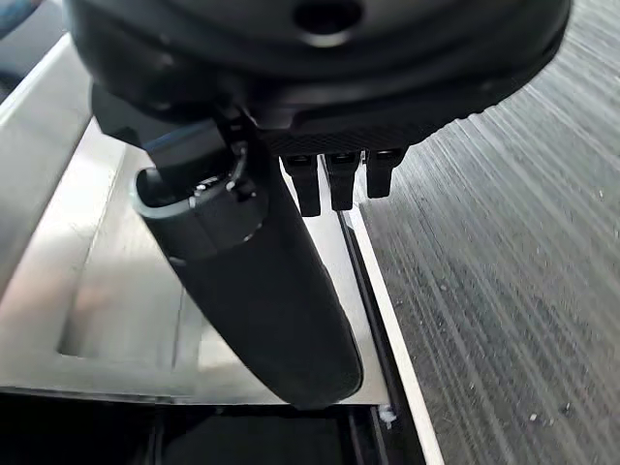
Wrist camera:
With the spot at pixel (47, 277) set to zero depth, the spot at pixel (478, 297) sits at thirty-two centimetres.
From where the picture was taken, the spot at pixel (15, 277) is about eighteen centimetres away.
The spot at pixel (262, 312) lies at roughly eight centimetres from the camera.
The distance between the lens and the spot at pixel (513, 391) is forty-four centimetres.
